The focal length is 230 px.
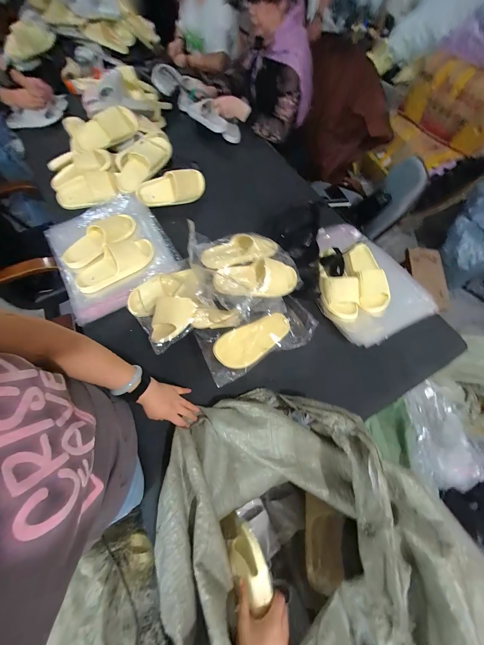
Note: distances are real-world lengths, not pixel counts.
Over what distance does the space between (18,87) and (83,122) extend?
0.380 m

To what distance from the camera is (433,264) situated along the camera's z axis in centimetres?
114.4

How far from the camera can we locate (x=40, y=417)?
0.246 metres

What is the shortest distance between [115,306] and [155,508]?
54.5 cm

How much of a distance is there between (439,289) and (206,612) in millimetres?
1403

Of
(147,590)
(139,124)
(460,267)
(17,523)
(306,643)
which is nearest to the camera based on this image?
(17,523)

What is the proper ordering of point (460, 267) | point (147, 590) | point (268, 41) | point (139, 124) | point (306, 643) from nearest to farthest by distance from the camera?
point (306, 643)
point (147, 590)
point (139, 124)
point (268, 41)
point (460, 267)

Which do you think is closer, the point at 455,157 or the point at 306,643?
the point at 306,643

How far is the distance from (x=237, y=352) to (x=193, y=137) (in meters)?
0.975

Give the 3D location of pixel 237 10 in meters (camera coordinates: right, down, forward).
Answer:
(-0.018, -1.213, 0.904)

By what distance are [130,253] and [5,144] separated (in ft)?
3.400

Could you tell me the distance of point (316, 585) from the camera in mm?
510

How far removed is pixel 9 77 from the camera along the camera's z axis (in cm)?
108.1

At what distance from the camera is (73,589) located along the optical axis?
0.627 meters

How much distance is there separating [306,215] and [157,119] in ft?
2.845

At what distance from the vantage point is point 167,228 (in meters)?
0.903

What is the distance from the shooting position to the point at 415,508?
1.434ft

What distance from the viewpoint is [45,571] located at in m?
0.197

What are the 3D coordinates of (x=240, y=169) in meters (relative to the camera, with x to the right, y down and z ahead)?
(-0.006, -0.705, 1.072)

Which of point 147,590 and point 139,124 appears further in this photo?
point 139,124

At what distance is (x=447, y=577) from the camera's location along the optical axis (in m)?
0.371

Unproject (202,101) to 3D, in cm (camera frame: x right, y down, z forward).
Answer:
(-17.8, -100.6, 105.6)

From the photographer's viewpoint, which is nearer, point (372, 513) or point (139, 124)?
point (372, 513)
